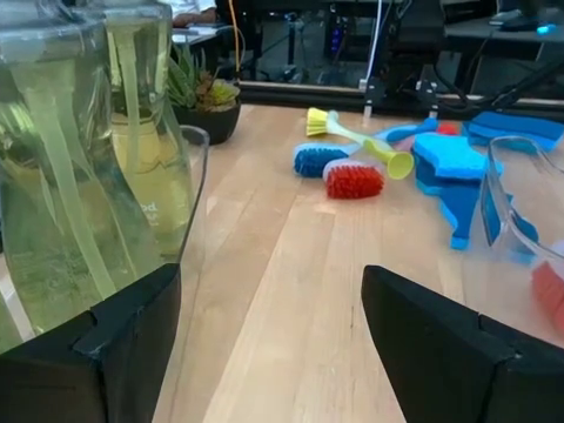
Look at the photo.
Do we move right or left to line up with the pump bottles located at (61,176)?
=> Pretty sure it's left.
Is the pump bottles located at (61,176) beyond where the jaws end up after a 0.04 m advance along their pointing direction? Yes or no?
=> Yes
